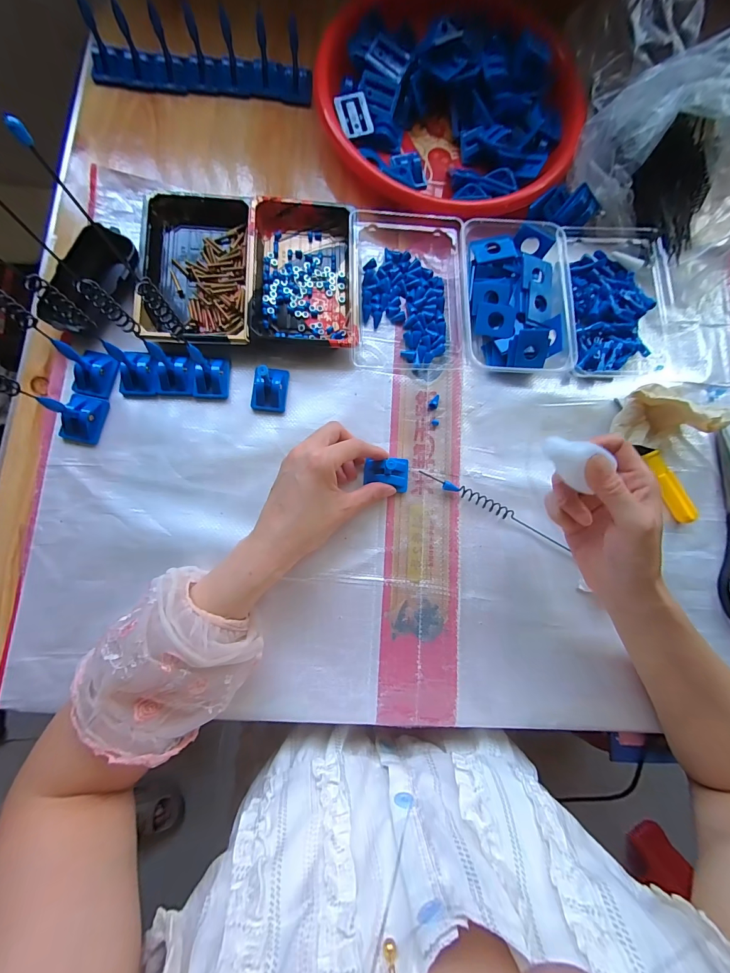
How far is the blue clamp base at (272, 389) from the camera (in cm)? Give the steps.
Endpoints: (273, 368), (267, 413)
Actual span ≈ 4.4 cm
Apparent span = sqrt((273 - 267)^2 + (413 - 368)^2) = 45 px
Focal length ≈ 360 px
Depth = focal length * actual span / apparent span = 360 * 4.4 / 45 = 35.2 cm
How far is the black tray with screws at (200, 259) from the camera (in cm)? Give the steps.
Endpoints: (196, 195), (196, 343)
Actual span ≈ 15.1 cm
Apparent span = 343 - 195 = 148 px
Depth = focal length * actual span / apparent span = 360 * 15.1 / 148 = 36.7 cm
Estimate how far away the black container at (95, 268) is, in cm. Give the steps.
Endpoints: (123, 235), (57, 329)
Actual span ≈ 11.2 cm
Apparent span = sqrt((123 - 57)^2 + (329 - 235)^2) = 115 px
Depth = focal length * actual span / apparent span = 360 * 11.2 / 115 = 35.1 cm
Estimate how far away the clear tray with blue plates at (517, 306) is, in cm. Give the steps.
Endpoints: (523, 222), (523, 372)
Actual span ≈ 15.9 cm
Apparent span = 372 - 222 = 150 px
Depth = focal length * actual span / apparent span = 360 * 15.9 / 150 = 38.2 cm
